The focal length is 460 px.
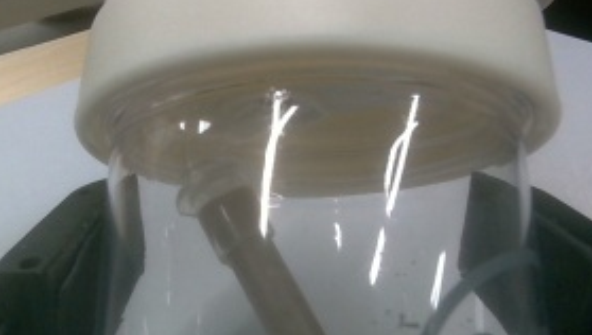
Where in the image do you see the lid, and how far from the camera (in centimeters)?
(317,37), 6.5 centimeters

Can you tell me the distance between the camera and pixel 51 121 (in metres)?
0.227

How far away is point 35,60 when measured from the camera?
1.047 feet

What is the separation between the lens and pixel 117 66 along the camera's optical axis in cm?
7.2

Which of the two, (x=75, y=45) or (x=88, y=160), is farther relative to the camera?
(x=75, y=45)

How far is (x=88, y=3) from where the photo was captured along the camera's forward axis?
1.418 m

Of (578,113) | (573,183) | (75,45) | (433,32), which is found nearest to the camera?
(433,32)

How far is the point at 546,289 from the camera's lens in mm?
77

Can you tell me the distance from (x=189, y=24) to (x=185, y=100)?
12 millimetres

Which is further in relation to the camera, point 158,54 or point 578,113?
point 578,113

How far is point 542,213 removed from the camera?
0.082 metres

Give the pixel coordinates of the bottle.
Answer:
(317, 312)

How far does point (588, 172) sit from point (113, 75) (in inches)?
9.63

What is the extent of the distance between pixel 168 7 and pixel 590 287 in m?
0.075

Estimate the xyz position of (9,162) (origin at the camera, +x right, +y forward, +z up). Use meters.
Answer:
(-0.131, 0.199, 0.002)

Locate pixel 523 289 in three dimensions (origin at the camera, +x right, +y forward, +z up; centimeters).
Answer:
(3.6, 7.6, -1.9)

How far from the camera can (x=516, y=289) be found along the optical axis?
76mm

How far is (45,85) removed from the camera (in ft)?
0.967
